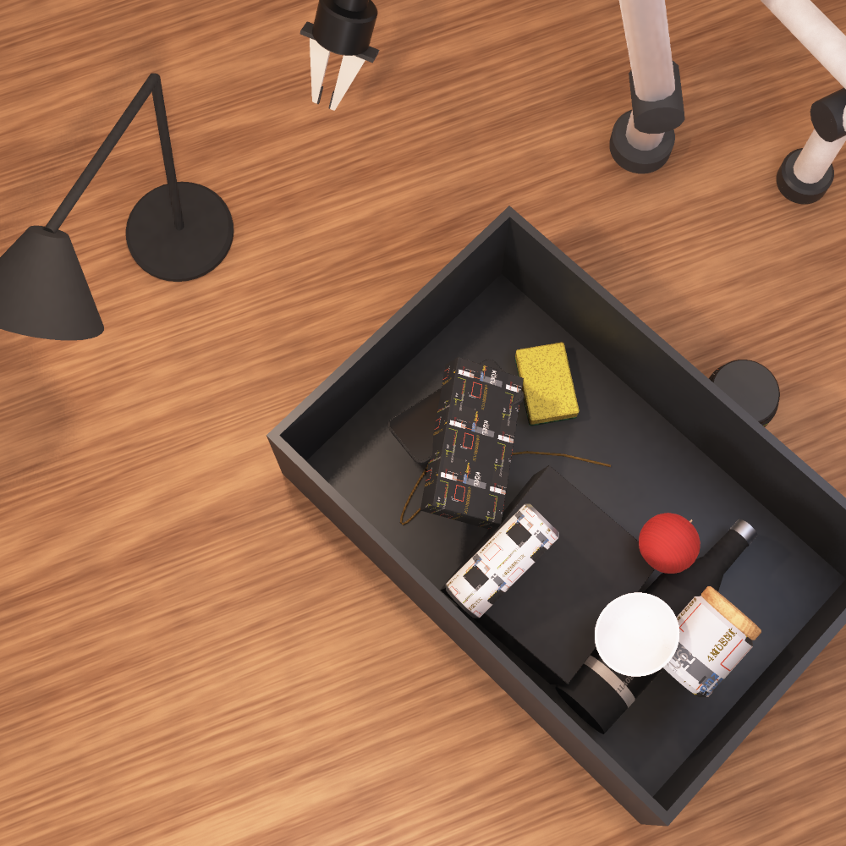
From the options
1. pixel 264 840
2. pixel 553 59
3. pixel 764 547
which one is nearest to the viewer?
pixel 264 840

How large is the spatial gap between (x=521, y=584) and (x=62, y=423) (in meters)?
0.62

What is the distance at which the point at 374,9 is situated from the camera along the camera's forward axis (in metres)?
1.48

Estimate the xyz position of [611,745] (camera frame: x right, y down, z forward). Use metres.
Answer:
(0.222, 0.380, 1.482)

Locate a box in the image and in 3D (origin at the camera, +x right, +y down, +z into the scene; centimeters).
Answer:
(472, 444), at (5.7, 2.5, 145.5)

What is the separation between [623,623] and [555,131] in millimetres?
699

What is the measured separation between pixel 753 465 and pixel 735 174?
0.44m

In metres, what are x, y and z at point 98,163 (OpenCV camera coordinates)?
(-0.344, -0.275, 1.337)

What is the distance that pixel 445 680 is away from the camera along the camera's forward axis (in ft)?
4.95

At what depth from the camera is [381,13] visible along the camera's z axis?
69.98 inches

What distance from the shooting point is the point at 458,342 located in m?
1.63

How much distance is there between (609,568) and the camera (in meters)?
1.46

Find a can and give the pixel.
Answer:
(502, 561)

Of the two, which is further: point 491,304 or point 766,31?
point 766,31

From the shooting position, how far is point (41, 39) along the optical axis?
1.76 metres

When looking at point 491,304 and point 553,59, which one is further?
point 553,59

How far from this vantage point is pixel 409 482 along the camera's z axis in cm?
157.5

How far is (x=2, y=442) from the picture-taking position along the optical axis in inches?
62.75

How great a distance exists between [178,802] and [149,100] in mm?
932
